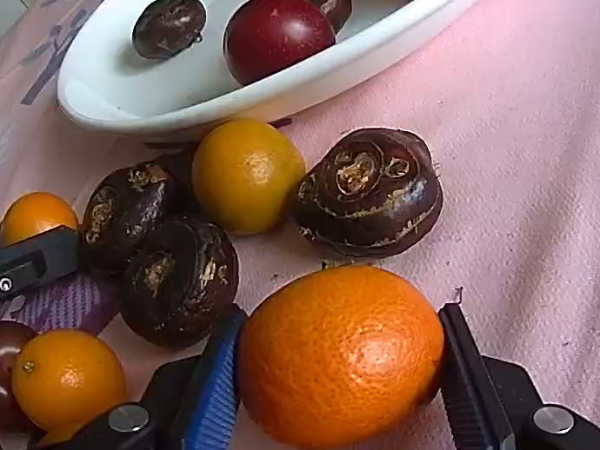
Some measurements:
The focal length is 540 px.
### If the small orange @ (67, 377) got shoved away from the fruit @ (342, 349), would it move to the right from the camera's view?
no

### If the fruit @ (342, 349) slides left in the image, does the sideways gap between it and the small orange @ (67, 377) get smaller?
yes

